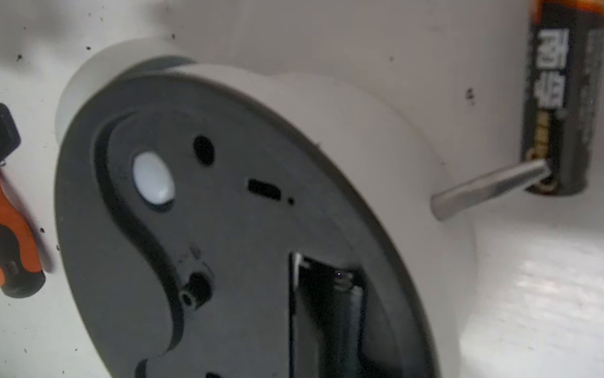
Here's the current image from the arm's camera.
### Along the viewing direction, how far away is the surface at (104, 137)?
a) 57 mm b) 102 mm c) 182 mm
b) 102 mm

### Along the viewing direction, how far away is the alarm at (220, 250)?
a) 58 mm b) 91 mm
b) 91 mm

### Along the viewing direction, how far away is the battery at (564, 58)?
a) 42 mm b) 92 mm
b) 92 mm

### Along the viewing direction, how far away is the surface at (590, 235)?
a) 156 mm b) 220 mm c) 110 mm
c) 110 mm

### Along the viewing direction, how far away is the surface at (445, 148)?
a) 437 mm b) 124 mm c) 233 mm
b) 124 mm

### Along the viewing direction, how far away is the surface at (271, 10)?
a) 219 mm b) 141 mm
b) 141 mm

